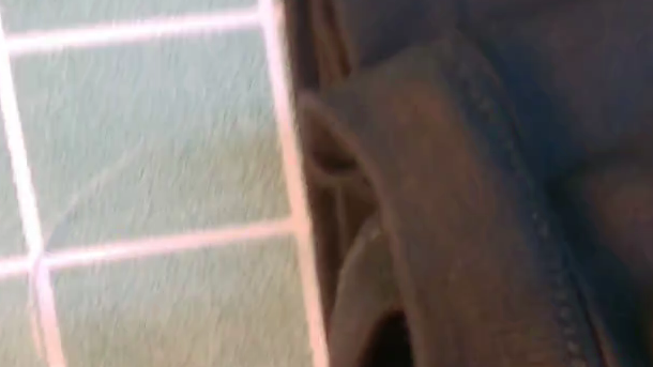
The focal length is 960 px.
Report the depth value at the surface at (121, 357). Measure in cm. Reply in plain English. From the lens, the surface at (121, 357) is about 17.4 cm away.
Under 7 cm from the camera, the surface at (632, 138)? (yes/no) No.
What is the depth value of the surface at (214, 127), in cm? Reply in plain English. The z-distance from the camera to the surface at (214, 127) is 17.5 cm.
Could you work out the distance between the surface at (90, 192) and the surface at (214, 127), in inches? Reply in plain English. The distance from the surface at (90, 192) to the surface at (214, 127) is 1.0 in.
